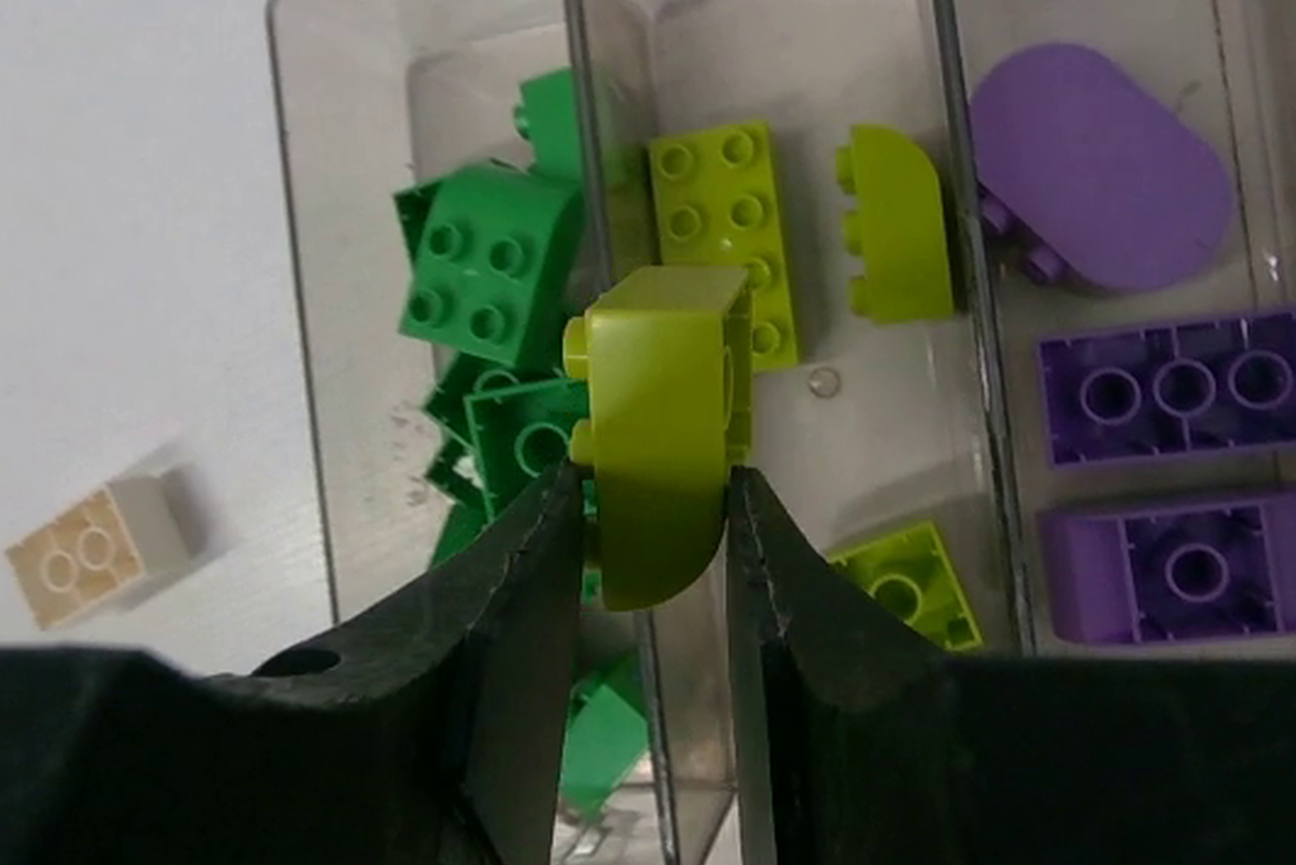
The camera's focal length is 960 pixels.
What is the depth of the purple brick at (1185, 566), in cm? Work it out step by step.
True size ~ 3.3 cm
Endpoints: (1179, 498), (1193, 638)
Apparent size = sqrt((1193 - 1179)**2 + (638 - 498)**2) = 141 px
Depth = focal length * true size / apparent size = 960 * 3.3 / 141 = 22.5 cm
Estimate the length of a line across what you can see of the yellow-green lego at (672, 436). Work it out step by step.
True size ~ 2.7 cm
Endpoints: (574, 440), (751, 434)
Apparent size = sqrt((751 - 574)**2 + (440 - 434)**2) = 177 px
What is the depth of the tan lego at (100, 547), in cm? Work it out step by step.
True size ~ 5.1 cm
Endpoints: (21, 584), (169, 515)
Apparent size = sqrt((169 - 21)**2 + (584 - 515)**2) = 163 px
Depth = focal length * true size / apparent size = 960 * 5.1 / 163 = 30.0 cm
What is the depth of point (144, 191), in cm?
31.2
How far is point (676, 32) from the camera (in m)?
0.268
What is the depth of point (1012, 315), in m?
0.248
